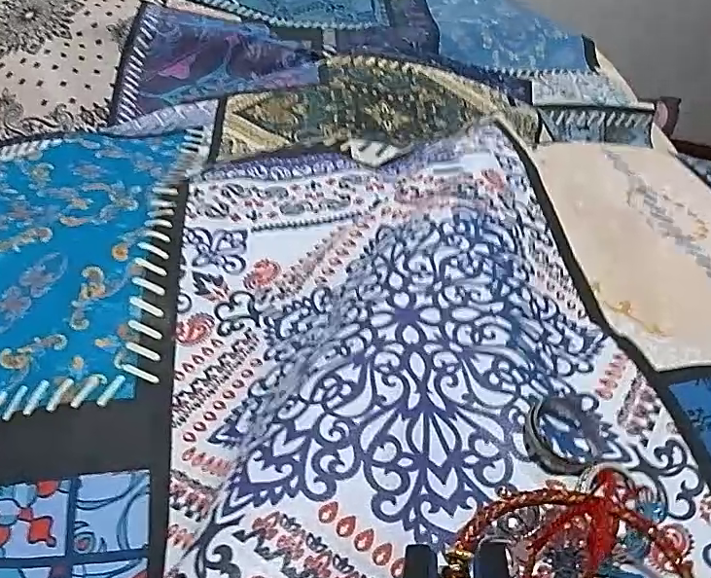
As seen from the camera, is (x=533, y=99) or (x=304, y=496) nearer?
(x=304, y=496)

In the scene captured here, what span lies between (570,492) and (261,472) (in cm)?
7.5

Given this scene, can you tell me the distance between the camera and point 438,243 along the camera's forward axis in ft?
0.659

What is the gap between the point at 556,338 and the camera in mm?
185

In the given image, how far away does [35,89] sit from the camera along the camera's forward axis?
1.484ft

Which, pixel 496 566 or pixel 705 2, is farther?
pixel 705 2

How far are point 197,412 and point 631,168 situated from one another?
0.300 metres

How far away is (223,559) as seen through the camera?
11.8cm

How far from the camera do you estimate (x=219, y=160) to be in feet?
1.174

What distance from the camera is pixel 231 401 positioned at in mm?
195

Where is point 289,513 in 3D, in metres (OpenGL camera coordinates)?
(-0.016, -0.049, -0.125)

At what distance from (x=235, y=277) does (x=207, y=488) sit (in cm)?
10.4

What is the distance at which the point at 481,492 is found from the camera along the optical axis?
134mm

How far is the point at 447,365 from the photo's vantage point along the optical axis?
6.36 inches

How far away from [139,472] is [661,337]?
0.184 meters

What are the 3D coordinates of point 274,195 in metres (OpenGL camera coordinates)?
(-0.039, 0.046, -0.285)

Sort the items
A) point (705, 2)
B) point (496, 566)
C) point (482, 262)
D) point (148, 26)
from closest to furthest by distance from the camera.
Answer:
point (496, 566) → point (482, 262) → point (148, 26) → point (705, 2)

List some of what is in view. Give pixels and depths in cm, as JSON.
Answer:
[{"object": "bedspread", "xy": [361, 333], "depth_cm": 16.9}]
